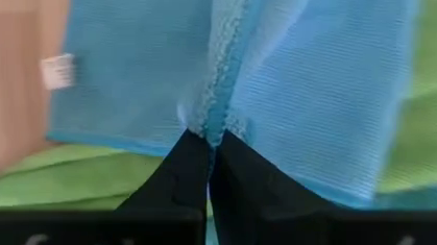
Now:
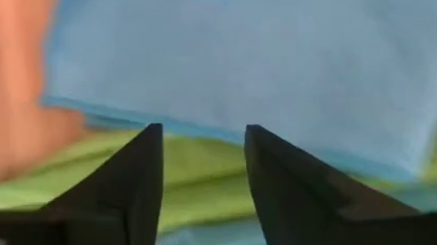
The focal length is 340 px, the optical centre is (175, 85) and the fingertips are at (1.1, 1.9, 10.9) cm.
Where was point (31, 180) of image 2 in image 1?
out of view
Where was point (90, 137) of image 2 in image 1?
[50, 149]
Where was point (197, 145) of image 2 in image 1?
[141, 160]
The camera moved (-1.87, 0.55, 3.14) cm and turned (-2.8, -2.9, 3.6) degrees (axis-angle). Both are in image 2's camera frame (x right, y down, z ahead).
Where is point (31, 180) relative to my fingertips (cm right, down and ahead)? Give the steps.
Match in image 1: out of view, so can't triangulate
Depth by eye ~ 20.0 cm
Right of the camera = (x - centre x) * depth / focal length = (31 - 175) * 20.0 / 340 = -8.5 cm
Down from the camera = (y - centre y) * depth / focal length = (180 - 85) * 20.0 / 340 = 5.6 cm
From the fingertips = (right, down, depth) - fingertips = (-8.5, 5.6, 20.0) - (1.1, 1.9, 10.9) = (-9.6, 3.7, 9.1) cm
Would closing now pinch that exact spot? no
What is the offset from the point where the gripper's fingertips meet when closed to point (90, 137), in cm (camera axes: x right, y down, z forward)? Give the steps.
Match in image 1: (50, 149)
Lens distortion: small
With the camera's turn undone = (50, 149) rotated by (2.8, 2.9, -3.6) degrees = (74, 138)
Disparity in x = 74 - 90 = -16 px
Pixels from centre = 74 - 175 = -101 px
Depth = (focal length * move right - pixels from centre * move ahead) / disparity = (340 * (-1.87) - (-101) * 3.14) / (-16) = (-635.8 - (-317.14)) / (-16) = -318.66 / (-16) = 19.9 cm
Right of the camera = (x - centre x) * depth / focal length = (90 - 175) * 19.9 / 340 = -5.0 cm
Down from the camera = (y - centre y) * depth / focal length = (137 - 85) * 19.9 / 340 = 3.0 cm
From the fingertips = (right, down, depth) - fingertips = (-5.0, 3.0, 19.9) - (1.1, 1.9, 10.9) = (-6.1, 1.1, 9.0) cm
Would closing now pinch that exact spot? no
